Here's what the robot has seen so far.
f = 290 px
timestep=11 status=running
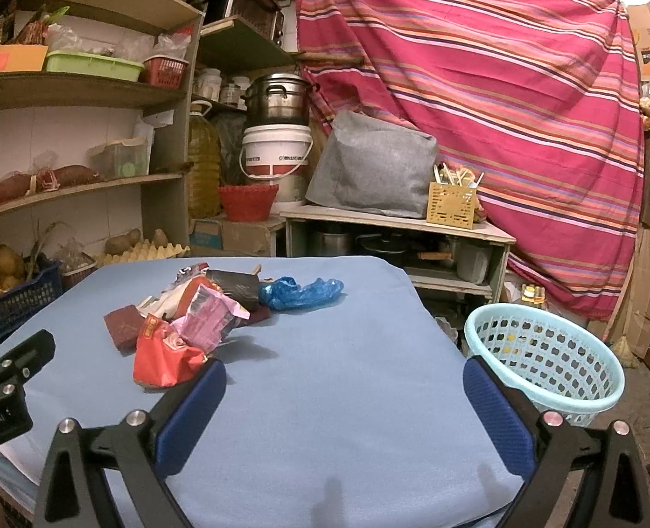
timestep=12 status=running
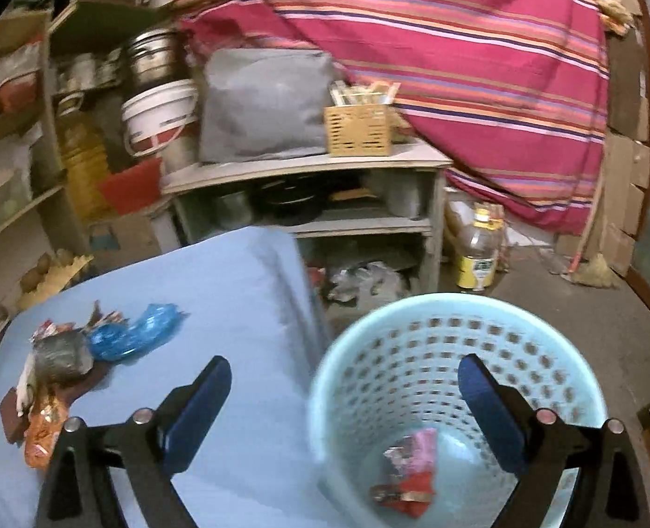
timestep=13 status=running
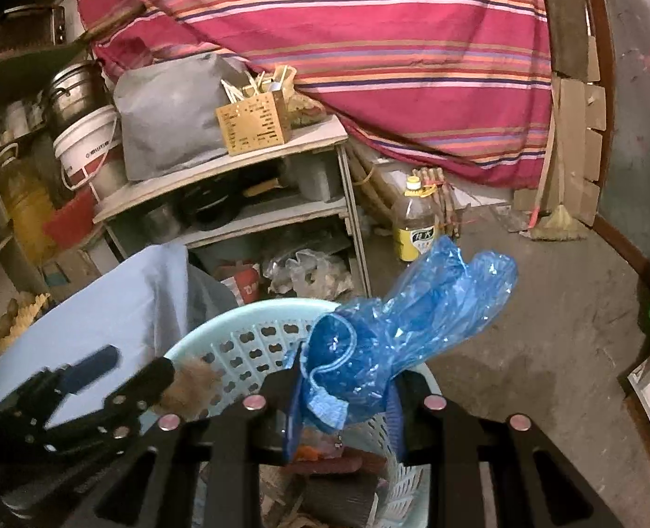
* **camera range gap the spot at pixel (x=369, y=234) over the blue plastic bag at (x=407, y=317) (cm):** 104.3
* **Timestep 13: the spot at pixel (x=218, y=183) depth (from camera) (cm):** 79.0
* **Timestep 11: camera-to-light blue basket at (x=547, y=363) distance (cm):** 35.3
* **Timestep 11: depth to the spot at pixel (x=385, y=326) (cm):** 37.6
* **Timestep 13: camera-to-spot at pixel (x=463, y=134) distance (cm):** 92.2
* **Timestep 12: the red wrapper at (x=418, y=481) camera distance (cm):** 26.3
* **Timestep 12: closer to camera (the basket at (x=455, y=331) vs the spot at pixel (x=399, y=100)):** basket at (x=455, y=331)
